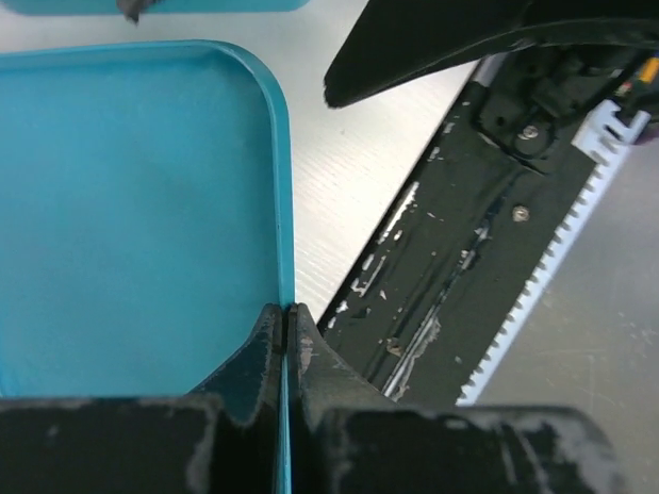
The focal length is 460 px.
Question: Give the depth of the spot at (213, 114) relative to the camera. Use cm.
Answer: 12.8 cm

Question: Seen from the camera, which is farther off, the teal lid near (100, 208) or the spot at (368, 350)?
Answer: the spot at (368, 350)

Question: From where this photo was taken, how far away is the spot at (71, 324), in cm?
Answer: 17.8 cm

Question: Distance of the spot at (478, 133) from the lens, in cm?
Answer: 31.6 cm

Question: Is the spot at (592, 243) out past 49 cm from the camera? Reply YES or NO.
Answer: NO

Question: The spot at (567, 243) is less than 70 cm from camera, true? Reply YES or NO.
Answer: YES

